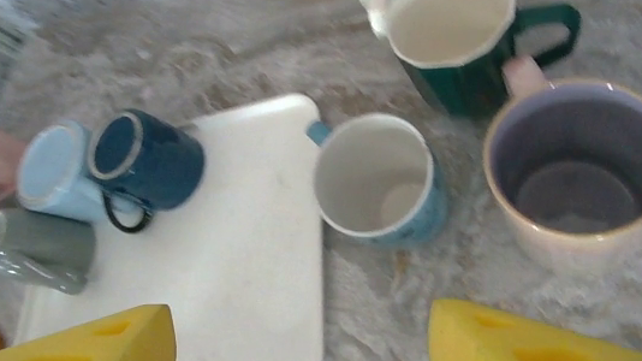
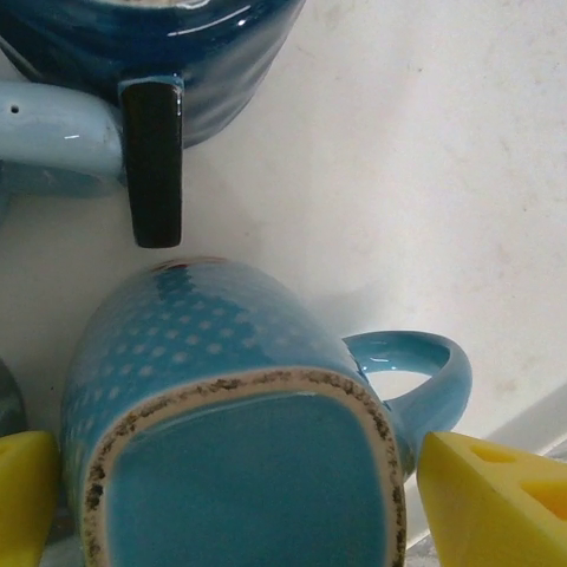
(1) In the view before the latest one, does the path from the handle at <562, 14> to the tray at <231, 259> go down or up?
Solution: down
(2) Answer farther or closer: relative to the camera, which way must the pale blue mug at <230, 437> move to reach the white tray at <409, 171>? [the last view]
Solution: farther
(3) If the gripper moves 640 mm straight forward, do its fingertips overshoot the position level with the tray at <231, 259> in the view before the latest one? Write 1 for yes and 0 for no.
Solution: 1
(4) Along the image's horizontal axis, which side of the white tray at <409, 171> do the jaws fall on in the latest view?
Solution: left
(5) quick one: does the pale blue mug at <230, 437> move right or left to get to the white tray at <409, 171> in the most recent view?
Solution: right
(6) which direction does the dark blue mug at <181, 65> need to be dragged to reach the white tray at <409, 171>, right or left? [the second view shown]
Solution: right
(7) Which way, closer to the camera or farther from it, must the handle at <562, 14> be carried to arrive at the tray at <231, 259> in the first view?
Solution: farther
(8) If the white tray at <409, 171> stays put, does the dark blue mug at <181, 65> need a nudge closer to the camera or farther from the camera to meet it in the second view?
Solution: farther
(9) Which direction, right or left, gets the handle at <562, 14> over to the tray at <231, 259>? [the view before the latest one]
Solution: left
